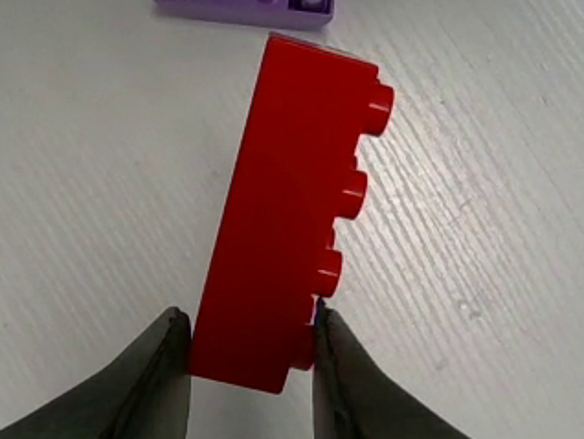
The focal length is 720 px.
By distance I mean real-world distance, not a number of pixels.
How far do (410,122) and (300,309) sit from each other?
0.152 metres

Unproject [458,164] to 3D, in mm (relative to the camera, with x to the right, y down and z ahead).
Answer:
(61, -20, 267)

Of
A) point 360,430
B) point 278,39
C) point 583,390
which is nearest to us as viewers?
point 360,430

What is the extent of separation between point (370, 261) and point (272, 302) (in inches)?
5.45

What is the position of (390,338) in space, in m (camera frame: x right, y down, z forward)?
(0.036, 0.044, 0.264)

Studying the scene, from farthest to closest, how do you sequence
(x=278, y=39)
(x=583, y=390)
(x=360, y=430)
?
(x=583, y=390) > (x=278, y=39) > (x=360, y=430)

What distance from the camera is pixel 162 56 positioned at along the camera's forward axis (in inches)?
10.64

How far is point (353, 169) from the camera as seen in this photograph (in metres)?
0.125

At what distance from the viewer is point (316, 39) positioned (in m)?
0.270

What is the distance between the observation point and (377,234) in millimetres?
266

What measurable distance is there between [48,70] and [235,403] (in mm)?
143

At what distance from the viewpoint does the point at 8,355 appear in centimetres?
26.5

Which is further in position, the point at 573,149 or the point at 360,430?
the point at 573,149

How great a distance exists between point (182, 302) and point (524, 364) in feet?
0.420

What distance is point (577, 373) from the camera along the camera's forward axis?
26.3 cm

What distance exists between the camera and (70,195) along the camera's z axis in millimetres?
268

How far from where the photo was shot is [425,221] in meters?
0.266

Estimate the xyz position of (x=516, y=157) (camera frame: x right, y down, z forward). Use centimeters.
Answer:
(8.3, -2.3, 26.7)

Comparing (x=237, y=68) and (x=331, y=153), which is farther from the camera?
(x=237, y=68)

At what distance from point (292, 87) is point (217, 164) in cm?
15.0

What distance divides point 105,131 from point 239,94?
0.170 ft

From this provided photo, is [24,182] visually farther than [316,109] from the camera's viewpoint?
Yes

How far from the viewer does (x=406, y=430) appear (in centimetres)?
8.4
